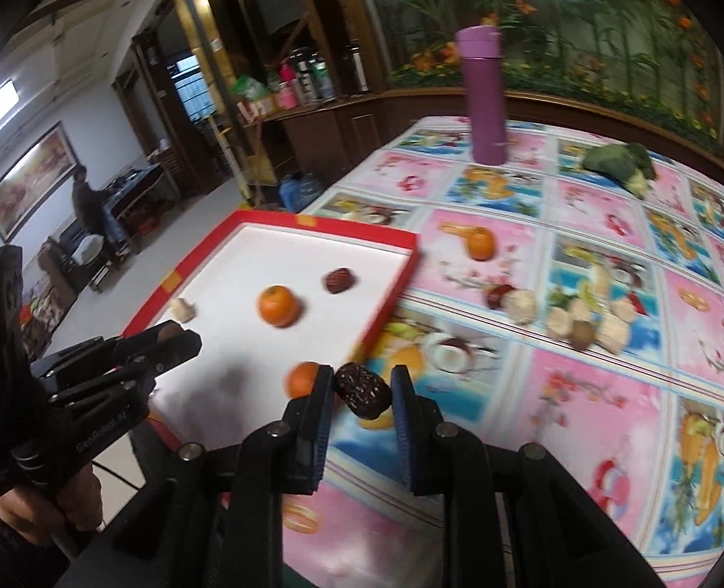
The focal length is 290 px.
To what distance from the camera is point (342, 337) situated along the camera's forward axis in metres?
0.233

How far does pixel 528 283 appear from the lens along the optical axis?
230 millimetres

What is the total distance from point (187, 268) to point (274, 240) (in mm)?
120

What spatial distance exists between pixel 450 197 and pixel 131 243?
12.135ft

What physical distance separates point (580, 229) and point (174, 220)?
151.86 inches

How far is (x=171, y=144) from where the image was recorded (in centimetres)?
276.0

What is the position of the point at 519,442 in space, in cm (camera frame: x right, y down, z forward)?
(9.9, 9.2, 14.7)

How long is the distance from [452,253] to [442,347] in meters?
0.109

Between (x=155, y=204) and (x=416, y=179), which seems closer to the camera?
(x=416, y=179)

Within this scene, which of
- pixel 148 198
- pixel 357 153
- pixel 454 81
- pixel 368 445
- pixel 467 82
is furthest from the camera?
pixel 148 198

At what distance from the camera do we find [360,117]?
131.6 centimetres

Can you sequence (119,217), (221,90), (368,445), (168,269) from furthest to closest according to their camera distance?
(119,217) → (168,269) → (221,90) → (368,445)

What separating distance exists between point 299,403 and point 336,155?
1.627 m

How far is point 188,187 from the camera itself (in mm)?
3315

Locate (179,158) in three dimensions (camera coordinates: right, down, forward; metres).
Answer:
(-2.310, -1.752, 2.909)

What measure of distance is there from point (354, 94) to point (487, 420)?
1698mm

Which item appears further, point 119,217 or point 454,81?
point 119,217

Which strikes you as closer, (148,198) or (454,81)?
(454,81)

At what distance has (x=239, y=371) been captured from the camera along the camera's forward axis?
0.739ft

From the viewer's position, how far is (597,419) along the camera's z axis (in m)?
0.136

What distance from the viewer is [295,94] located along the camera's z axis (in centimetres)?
145.7

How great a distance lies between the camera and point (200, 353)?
0.246 meters

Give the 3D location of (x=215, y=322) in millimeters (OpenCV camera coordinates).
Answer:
(-149, 28, 270)
